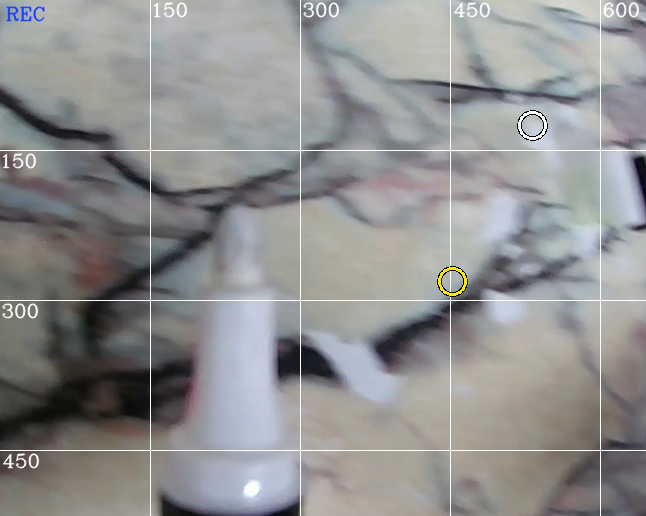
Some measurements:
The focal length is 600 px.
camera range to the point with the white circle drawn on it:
0.21 m.
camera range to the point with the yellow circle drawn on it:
0.18 m.
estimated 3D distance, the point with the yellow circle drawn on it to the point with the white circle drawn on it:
0.07 m.
